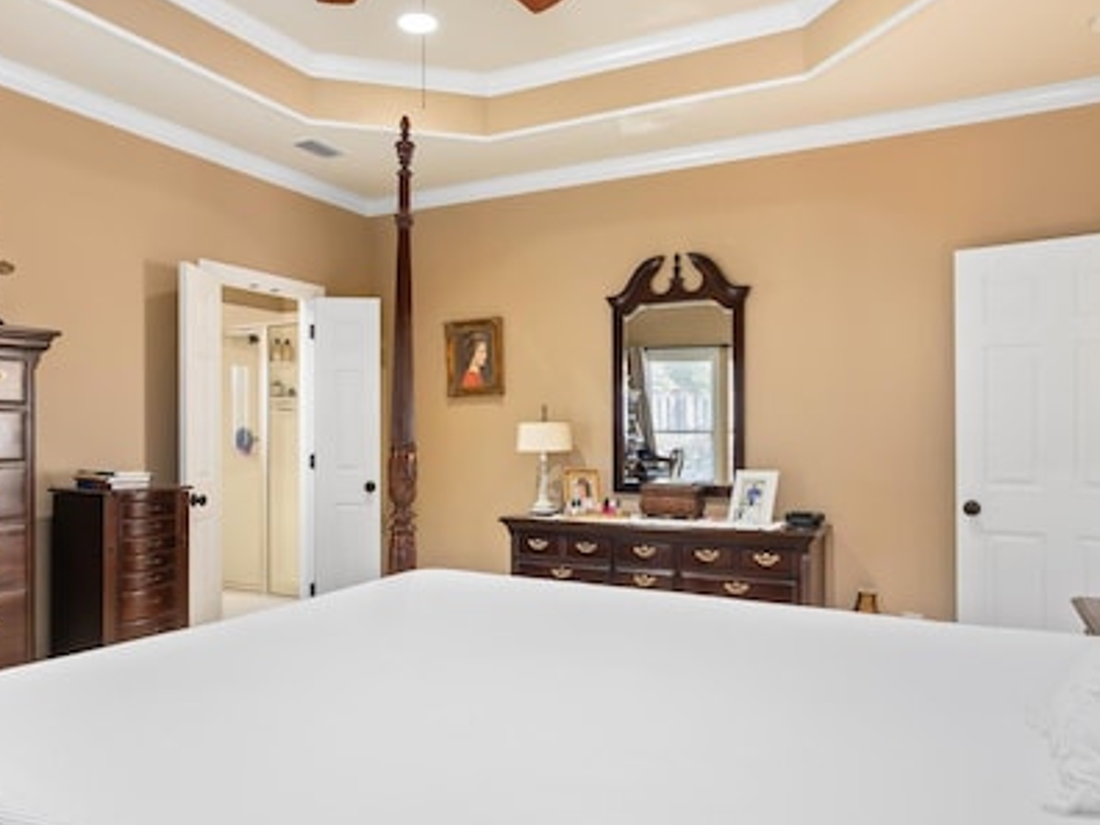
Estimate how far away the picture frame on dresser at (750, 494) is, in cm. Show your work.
Edge pixels: (753, 469), (753, 527)
True size ~ 28.6 cm
Size in pixels = 527 - 469 = 58 px
Focal length ~ 840 px
Distance = focal length * true size / size in pixels = 840 * 28.6 / 58 = 414.2 cm
